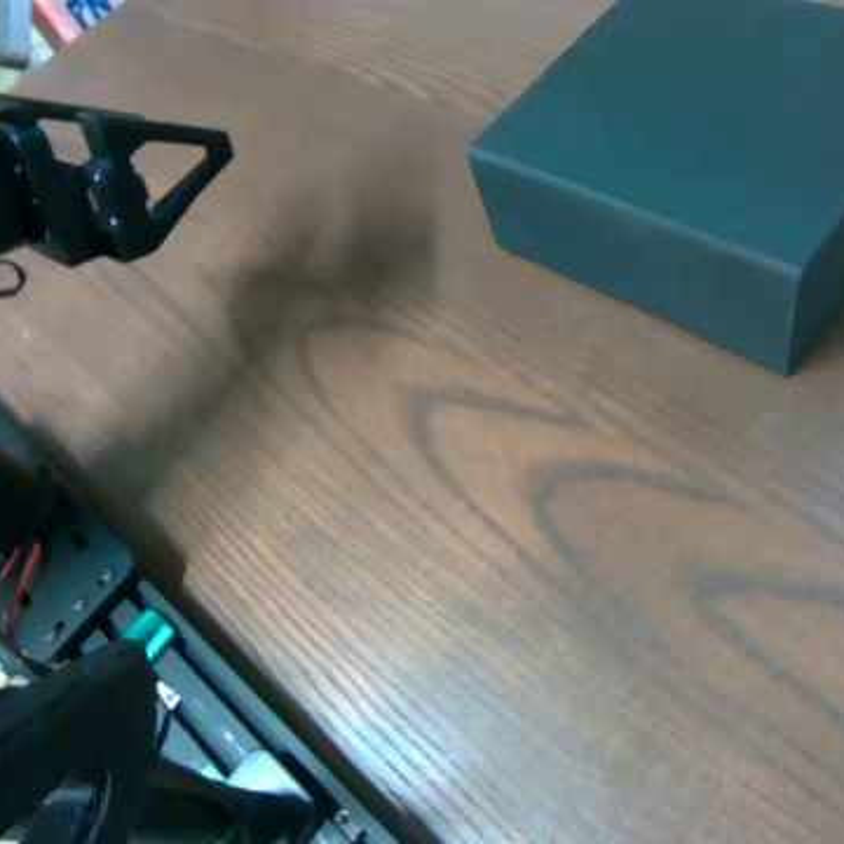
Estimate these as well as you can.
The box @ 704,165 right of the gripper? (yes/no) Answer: yes
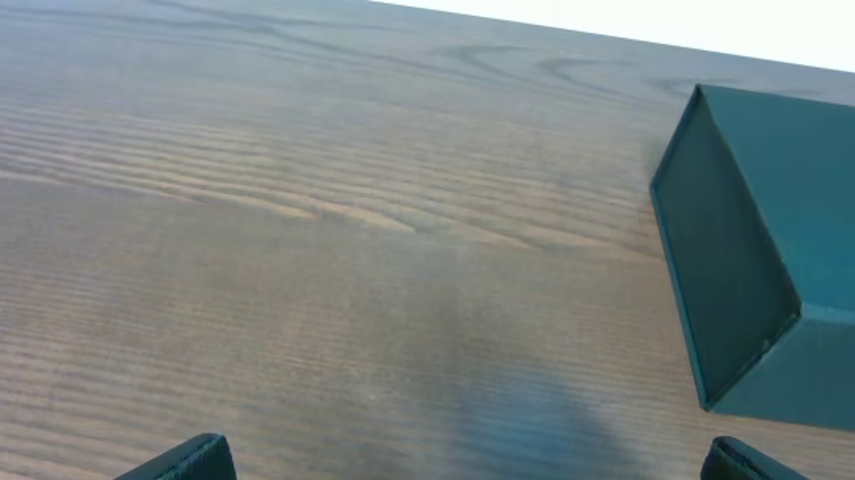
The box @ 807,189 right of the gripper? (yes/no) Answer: yes
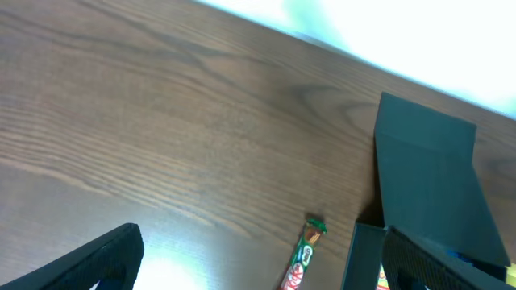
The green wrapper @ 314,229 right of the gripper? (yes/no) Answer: yes
